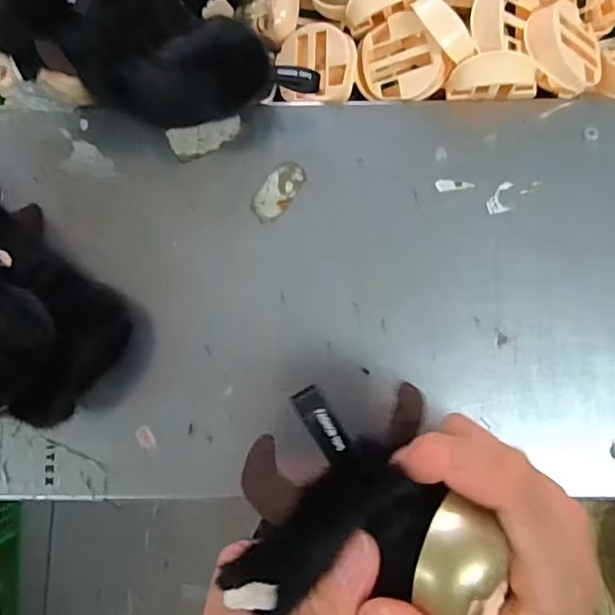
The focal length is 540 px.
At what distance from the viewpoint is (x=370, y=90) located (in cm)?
35.1

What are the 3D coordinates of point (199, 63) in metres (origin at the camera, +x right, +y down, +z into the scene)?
(-0.063, -0.142, 0.297)

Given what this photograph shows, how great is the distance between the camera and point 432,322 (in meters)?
0.33

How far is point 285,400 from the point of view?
0.32 m

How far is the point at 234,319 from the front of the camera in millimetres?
323

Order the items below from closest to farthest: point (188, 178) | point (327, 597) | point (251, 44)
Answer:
point (327, 597)
point (251, 44)
point (188, 178)

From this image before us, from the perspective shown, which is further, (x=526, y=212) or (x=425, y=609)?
(x=526, y=212)

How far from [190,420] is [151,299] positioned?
74 mm

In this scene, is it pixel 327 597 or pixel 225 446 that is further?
pixel 225 446

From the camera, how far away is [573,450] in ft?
1.04

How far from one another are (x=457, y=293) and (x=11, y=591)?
985 millimetres

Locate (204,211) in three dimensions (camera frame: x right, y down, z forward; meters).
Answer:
(-0.065, -0.061, 0.332)

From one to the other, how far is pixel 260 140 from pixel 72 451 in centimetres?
21.5

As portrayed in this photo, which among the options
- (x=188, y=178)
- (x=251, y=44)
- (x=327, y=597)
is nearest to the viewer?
(x=327, y=597)

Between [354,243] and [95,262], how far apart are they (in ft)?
0.53

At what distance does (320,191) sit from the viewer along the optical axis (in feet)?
1.09

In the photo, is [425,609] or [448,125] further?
[448,125]

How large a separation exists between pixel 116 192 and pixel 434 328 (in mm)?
214

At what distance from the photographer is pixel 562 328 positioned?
32.6cm

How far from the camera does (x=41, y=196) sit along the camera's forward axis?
0.33 meters

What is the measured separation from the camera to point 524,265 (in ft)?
1.08

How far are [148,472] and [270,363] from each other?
0.09 metres

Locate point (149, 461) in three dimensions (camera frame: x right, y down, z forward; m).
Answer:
(-0.089, 0.084, 0.313)
